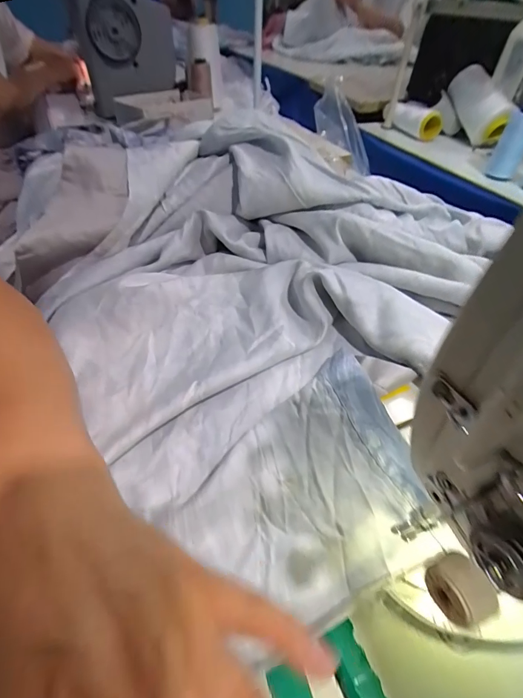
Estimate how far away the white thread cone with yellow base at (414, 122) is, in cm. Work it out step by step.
Edge pixels: (394, 113), (441, 130)
Actual size: about 12.1 cm
Size in the image = sqrt((441 - 394)^2 + (130 - 113)^2) = 50 px
Focal length: about 360 px
Distance from the camera = focal length * actual size / size in the image = 360 * 12.1 / 50 = 87.1 cm
